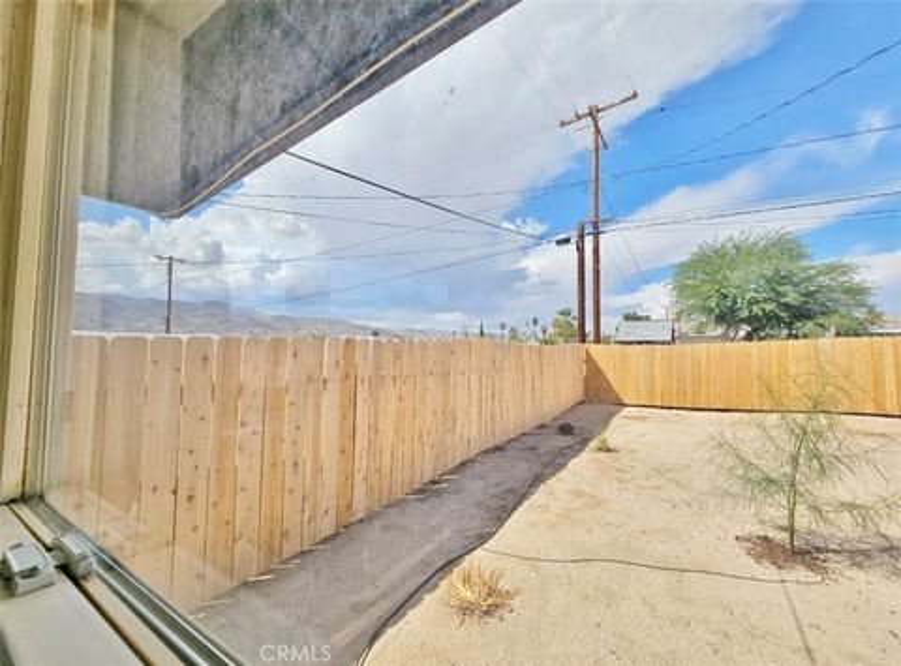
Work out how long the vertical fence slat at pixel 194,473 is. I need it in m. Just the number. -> 1.87
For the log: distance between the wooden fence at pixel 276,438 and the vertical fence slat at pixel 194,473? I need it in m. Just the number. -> 0.75
